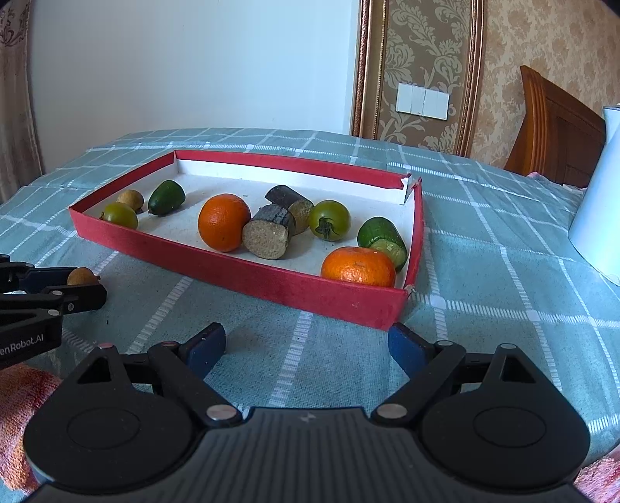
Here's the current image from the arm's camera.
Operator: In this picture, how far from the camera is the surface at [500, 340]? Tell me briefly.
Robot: The depth of the surface at [500, 340] is 0.160 m.
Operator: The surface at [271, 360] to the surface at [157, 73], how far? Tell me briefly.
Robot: Measured in 3D, the distance from the surface at [271, 360] to the surface at [157, 73] is 0.961 m.
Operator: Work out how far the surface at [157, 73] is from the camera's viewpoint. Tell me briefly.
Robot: The surface at [157, 73] sits 0.694 m from the camera.
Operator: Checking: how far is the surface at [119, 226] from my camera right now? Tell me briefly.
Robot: Relative to the camera, the surface at [119, 226] sits at a depth of 0.189 m.
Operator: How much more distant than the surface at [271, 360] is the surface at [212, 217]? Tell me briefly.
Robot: With the surface at [271, 360] set to zero depth, the surface at [212, 217] sits at 0.052 m.
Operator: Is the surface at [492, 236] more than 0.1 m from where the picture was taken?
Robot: yep
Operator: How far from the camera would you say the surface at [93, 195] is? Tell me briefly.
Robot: From the lens, the surface at [93, 195] is about 0.244 m away.
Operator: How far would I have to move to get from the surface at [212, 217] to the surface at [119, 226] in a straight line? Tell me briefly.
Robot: The real-world distance between the surface at [212, 217] and the surface at [119, 226] is approximately 0.077 m.
